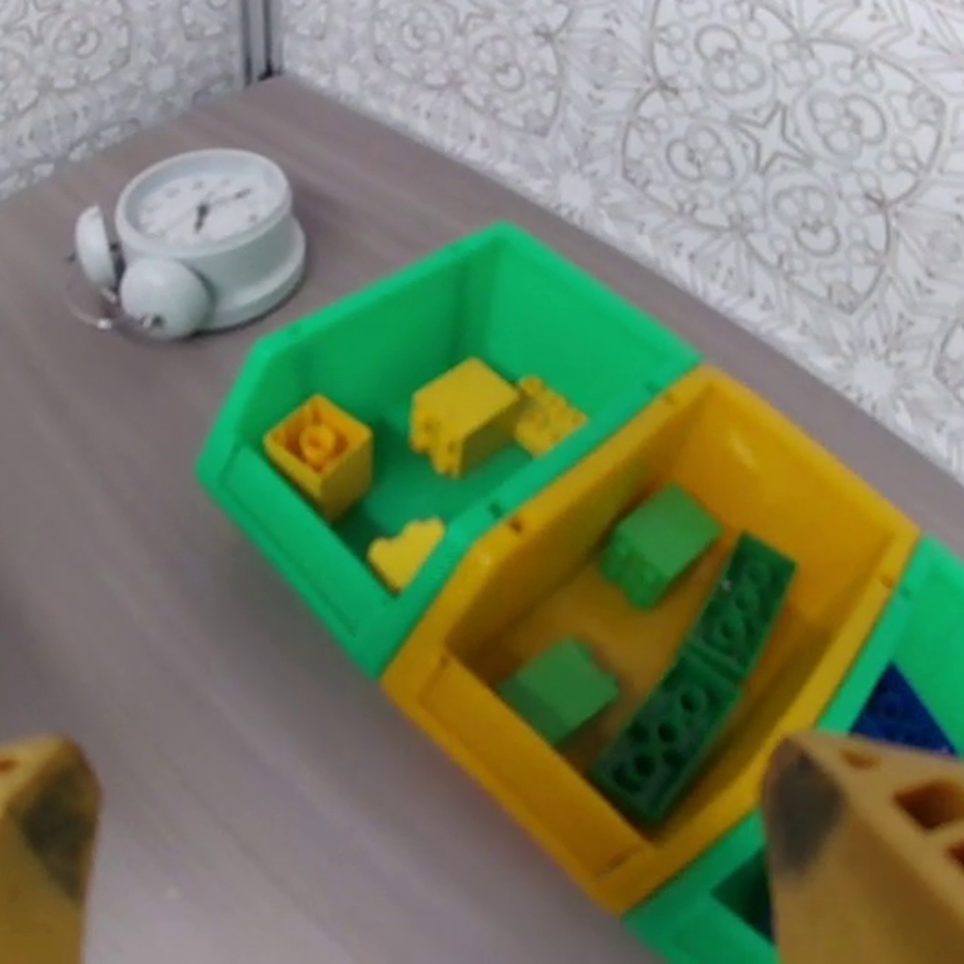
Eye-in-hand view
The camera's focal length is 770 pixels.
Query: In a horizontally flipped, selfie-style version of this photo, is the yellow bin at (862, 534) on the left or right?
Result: left
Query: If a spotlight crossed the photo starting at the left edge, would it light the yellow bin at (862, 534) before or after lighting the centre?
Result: after
